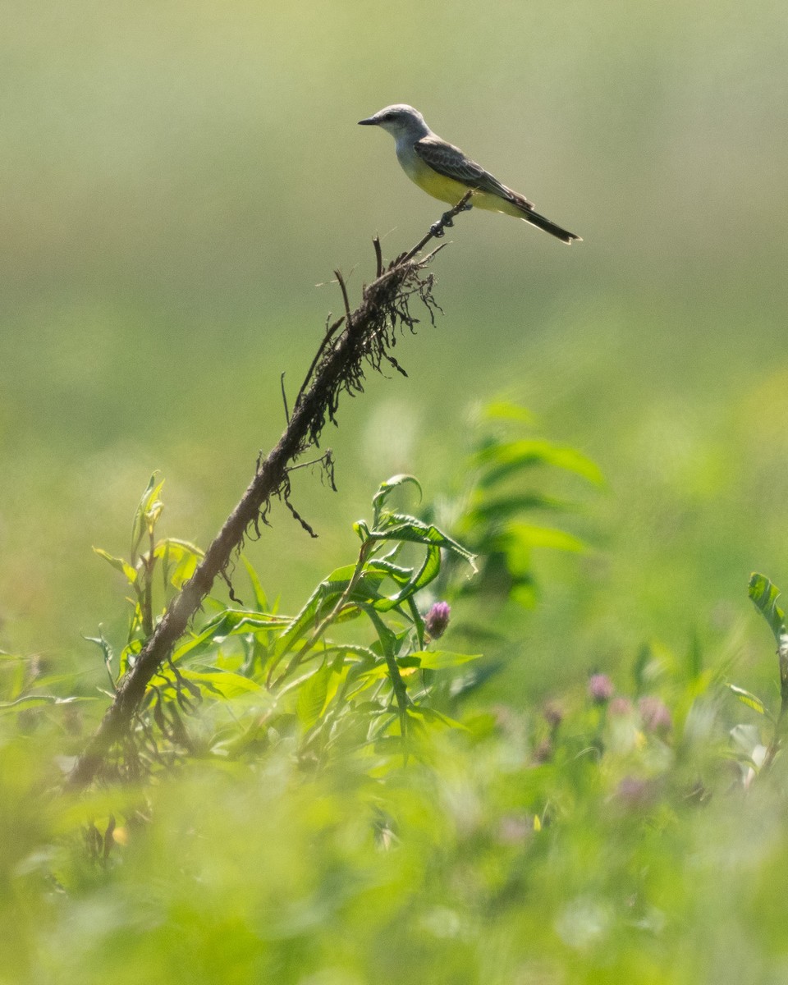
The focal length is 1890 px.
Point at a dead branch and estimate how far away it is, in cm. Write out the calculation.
Position in the image: (274, 468)
Opposite edges: (72, 788), (466, 197)
Size in pixels = √((466 − 72)² + (788 − 197)²) = 710 px
Physical size ≈ 56.8 cm
Depth = focal length × physical size / size in pixels = 1890 × 56.8 / 710 = 151.2 cm
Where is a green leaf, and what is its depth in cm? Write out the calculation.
Position in the image: (531, 456)
Opposite edges: (473, 458), (595, 462)
Size in pixels = √((595 − 473)² + (462 − 458)²) = 122 px
Physical size ≈ 11.4 cm
Depth = focal length × physical size / size in pixels = 1890 × 11.4 / 122 = 176.6 cm
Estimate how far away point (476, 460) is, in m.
1.763
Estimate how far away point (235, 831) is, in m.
1.325
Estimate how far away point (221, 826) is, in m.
1.328
